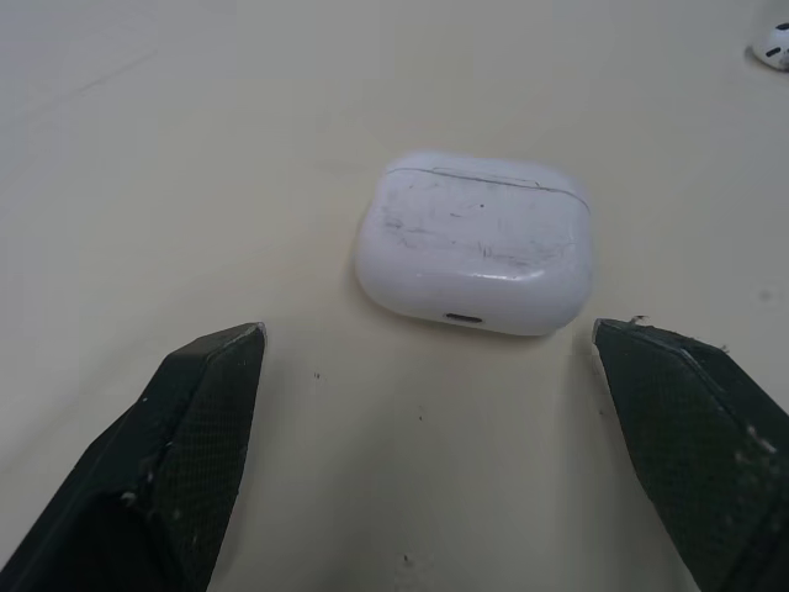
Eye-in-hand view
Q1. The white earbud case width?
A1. 0.05 metres.

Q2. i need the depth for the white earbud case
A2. 0.10 metres.

